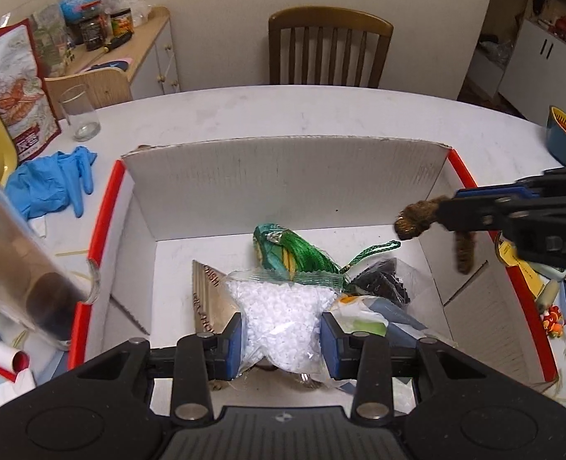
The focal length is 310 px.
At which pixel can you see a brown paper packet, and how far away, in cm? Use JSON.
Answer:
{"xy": [207, 297], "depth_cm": 20.3}

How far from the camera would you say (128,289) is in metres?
0.206

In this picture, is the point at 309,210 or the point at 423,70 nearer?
the point at 309,210

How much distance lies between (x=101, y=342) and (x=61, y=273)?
0.287 ft

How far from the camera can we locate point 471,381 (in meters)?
0.061

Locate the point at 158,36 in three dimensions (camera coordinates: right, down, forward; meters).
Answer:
(-0.338, -0.533, 0.677)

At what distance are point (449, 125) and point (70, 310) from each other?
58.7 centimetres

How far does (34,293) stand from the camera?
158mm

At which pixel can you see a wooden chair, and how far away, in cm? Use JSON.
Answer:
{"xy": [331, 18], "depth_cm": 87.4}

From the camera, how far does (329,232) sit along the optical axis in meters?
0.307

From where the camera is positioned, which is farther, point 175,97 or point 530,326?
point 175,97

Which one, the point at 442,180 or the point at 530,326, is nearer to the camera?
the point at 530,326

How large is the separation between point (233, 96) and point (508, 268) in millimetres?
450

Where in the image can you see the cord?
(414, 218)

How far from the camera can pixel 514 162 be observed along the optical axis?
427mm

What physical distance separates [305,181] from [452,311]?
0.177 m

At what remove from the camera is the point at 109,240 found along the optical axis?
0.178 meters

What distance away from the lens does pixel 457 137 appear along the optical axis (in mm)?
445

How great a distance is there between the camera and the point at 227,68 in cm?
104.3

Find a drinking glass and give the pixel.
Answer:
[78,113]

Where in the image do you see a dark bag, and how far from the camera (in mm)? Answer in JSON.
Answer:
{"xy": [381, 281], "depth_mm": 234}

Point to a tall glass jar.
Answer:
(9,268)

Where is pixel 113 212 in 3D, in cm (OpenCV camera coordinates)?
(-11.6, -1.3, 19.0)
